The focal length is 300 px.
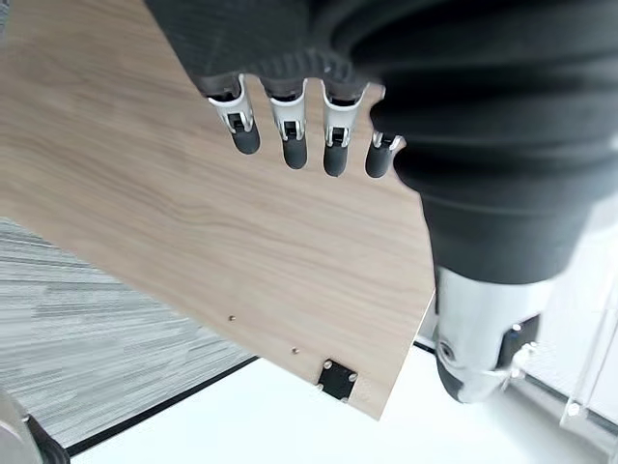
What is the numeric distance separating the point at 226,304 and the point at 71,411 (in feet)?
3.220

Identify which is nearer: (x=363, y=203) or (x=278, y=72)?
(x=278, y=72)

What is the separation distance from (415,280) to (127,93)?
1.490ft

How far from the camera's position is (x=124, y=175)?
43.3cm

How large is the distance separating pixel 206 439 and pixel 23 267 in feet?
3.469

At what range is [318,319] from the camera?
358mm

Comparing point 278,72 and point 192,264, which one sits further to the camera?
point 192,264

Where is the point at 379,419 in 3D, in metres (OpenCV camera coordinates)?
(0.074, 0.195, 0.348)

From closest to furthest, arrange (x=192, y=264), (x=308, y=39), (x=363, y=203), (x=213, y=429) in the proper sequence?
(x=308, y=39)
(x=363, y=203)
(x=192, y=264)
(x=213, y=429)

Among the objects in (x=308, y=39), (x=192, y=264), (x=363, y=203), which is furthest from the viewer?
(x=192, y=264)

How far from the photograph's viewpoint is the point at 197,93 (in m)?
0.386

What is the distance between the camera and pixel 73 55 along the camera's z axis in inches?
17.57

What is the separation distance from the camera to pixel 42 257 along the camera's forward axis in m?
0.726

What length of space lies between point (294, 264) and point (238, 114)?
0.233 m

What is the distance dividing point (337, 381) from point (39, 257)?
0.786 m

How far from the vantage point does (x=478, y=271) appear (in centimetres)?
6.2

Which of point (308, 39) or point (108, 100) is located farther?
point (108, 100)

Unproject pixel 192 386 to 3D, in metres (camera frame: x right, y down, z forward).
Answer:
(-0.649, 0.722, 1.597)

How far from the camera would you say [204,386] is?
1684mm

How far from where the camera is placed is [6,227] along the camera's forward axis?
636 millimetres

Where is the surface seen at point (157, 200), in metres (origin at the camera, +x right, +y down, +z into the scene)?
(-0.218, -0.067, 0.418)

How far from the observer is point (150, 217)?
16.71 inches

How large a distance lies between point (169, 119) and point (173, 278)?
0.702ft
